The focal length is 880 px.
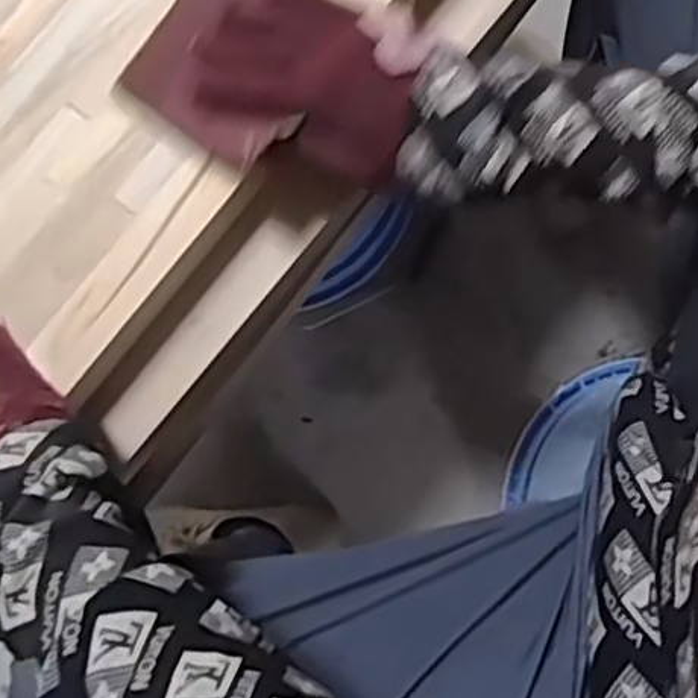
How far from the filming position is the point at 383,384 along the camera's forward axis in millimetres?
970

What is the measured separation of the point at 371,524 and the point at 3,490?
58.9cm

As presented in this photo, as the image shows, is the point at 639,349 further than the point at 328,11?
Yes

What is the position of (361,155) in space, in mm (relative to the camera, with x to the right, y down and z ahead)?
(7, -100, 442)

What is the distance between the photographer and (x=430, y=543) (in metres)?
0.520

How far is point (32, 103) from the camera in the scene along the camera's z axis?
0.489 m

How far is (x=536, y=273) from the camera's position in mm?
949

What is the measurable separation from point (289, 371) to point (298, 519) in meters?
0.159

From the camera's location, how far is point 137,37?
0.481 meters

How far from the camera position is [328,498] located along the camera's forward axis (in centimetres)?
94.6

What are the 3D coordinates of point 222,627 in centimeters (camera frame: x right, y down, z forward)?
(-4.7, 10.3, 35.3)

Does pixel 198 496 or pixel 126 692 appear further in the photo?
pixel 198 496

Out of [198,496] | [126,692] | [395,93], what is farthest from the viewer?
[198,496]

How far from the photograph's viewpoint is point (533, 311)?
0.960 m

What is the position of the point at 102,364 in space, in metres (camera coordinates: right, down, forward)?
(-0.129, 0.006, 0.477)

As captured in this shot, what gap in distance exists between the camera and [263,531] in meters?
0.849

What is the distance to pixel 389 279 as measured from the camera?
3.134 feet

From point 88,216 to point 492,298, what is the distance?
0.568m

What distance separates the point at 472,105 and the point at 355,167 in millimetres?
72

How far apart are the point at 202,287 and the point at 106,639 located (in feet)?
0.692

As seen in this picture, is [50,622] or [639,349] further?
[639,349]

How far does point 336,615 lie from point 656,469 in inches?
7.22

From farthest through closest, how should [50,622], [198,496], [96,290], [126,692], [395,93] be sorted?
[198,496]
[96,290]
[395,93]
[50,622]
[126,692]
